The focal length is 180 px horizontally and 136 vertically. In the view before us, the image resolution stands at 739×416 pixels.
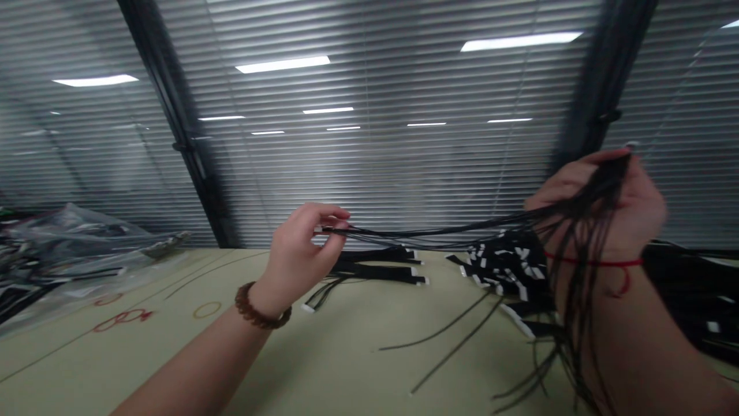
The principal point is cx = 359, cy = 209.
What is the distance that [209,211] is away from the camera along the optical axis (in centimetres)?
61.4

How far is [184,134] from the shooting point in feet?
1.698

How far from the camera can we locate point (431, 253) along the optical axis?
1.792 feet

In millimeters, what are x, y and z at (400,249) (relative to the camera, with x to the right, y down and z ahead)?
(125, 162, 562)

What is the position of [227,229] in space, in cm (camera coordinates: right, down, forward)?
(-46.2, 9.1, 64.0)

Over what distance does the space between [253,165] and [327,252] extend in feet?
1.878

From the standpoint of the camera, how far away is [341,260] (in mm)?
513

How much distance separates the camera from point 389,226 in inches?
27.63

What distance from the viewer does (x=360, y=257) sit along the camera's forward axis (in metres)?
0.522

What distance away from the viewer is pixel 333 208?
179mm

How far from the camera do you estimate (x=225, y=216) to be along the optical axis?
0.632m

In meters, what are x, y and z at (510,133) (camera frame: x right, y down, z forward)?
(0.394, -0.266, 0.481)

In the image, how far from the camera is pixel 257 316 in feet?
0.514
